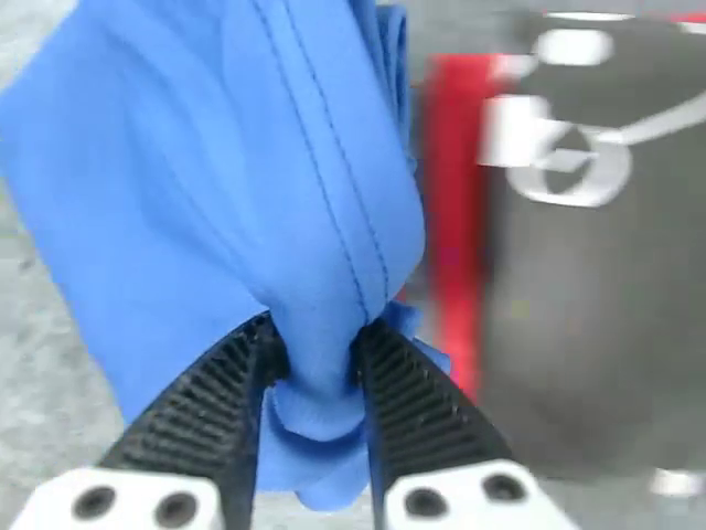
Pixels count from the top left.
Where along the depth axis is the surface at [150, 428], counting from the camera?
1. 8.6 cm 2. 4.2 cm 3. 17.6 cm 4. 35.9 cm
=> 1
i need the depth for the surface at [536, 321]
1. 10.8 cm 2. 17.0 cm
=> 2
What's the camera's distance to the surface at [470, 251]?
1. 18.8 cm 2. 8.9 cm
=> 1
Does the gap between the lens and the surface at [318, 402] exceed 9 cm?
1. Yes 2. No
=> 1
